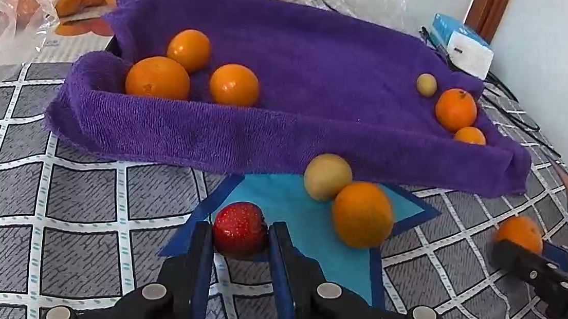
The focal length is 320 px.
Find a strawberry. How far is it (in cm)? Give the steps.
Pixel: (239, 228)
Edges: (237, 202), (242, 259)
Size in pixels = √((242 - 237)² + (259 - 202)²) = 57 px
True size ≈ 2.2 cm
Distance = focal length × true size / size in pixels = 320 × 2.2 / 57 = 12.4 cm
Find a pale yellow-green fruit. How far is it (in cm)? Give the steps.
Pixel: (328, 177)
Edges: (307, 191), (345, 160)
Size in pixels = √((345 - 307)² + (191 - 160)²) = 49 px
True size ≈ 2.7 cm
Distance = focal length × true size / size in pixels = 320 × 2.7 / 49 = 17.6 cm
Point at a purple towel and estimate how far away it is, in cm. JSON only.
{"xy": [296, 50], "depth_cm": 29.9}
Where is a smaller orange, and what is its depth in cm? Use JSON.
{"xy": [363, 214], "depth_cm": 14.2}
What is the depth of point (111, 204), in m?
0.147
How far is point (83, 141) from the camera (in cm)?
16.1
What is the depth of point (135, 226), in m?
0.141
